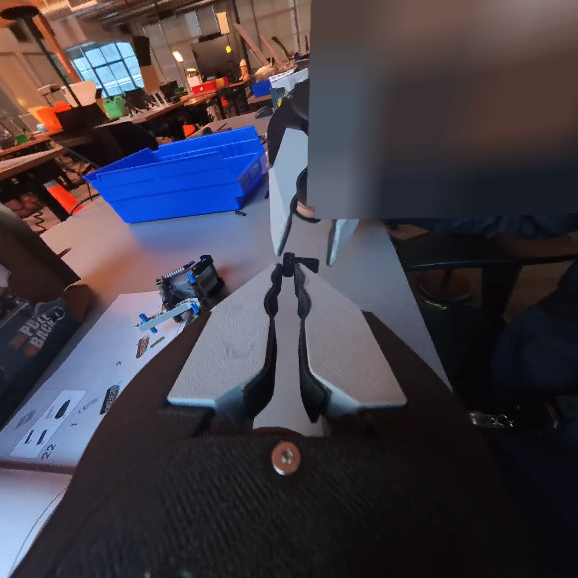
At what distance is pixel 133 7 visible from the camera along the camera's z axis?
16.090 feet

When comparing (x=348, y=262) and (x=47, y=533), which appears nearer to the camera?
(x=47, y=533)

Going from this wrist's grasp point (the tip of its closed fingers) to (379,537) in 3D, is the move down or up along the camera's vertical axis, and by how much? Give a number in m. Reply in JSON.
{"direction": "down", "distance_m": 0.056}

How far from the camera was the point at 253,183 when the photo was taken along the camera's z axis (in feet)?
1.597

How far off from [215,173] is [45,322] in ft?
0.999

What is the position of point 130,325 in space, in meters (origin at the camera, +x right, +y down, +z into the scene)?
(-0.182, 0.042, 0.278)

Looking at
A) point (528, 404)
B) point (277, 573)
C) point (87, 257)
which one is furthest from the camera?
point (87, 257)

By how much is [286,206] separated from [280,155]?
45 millimetres

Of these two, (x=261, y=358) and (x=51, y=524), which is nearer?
(x=51, y=524)

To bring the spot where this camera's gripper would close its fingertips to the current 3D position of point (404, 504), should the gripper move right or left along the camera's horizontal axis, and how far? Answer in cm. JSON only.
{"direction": "right", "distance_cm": 2.1}

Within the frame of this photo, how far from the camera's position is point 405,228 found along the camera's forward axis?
51.45 inches

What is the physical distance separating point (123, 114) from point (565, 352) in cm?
518.0

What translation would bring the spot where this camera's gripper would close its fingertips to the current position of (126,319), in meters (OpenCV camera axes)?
(-0.193, 0.051, 0.136)

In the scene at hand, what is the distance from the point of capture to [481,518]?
0.141ft

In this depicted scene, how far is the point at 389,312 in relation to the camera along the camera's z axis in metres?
0.226

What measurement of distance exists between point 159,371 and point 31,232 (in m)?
0.392

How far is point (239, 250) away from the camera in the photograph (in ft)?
1.167

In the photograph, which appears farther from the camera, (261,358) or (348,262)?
(348,262)

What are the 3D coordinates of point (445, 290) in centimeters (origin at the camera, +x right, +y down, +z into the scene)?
(75.4, 0.9, 117.2)

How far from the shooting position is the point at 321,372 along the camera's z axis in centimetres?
7.2

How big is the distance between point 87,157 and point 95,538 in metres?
0.950

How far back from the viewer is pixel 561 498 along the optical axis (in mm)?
175

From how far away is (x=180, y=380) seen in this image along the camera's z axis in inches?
2.74

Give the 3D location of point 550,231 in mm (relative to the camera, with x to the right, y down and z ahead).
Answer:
(331, -73, 308)

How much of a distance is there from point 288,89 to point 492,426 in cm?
81.5

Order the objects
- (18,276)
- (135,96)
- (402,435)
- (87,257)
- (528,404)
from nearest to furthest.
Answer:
1. (402,435)
2. (528,404)
3. (18,276)
4. (87,257)
5. (135,96)

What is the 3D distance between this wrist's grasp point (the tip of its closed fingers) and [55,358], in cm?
29.5
